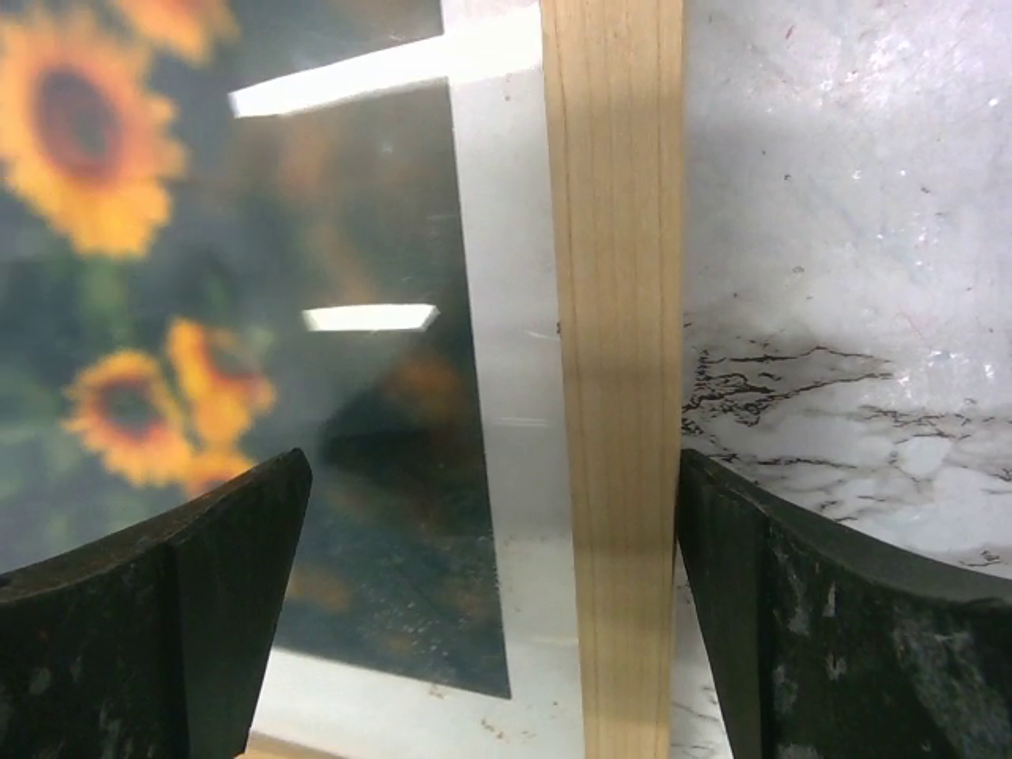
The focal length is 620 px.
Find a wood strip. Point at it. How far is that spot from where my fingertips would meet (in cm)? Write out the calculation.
Where the fingertips would meet: pixel (486, 465), depth ≈ 14.9 cm
Wood strip: pixel (612, 51), depth ≈ 10.7 cm
Forward = object depth - fingertip depth = 10.7 - 14.9 = -4.2 cm
Right of the fingertips ≈ 2.4 cm
Down from the fingertips ≈ -7.7 cm
Total distance = √(forward² + right² + down²) = √((-4.2)² + 2.4² + (-7.7)²) = 9.1 cm
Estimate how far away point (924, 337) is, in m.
0.126
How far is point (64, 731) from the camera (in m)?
0.070
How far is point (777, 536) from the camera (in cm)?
9.2
